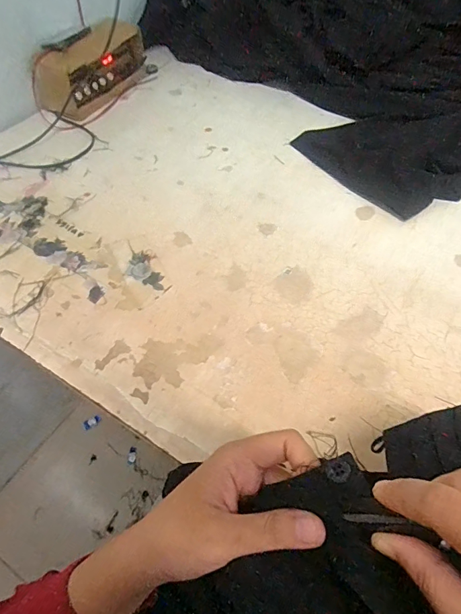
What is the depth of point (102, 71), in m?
0.592
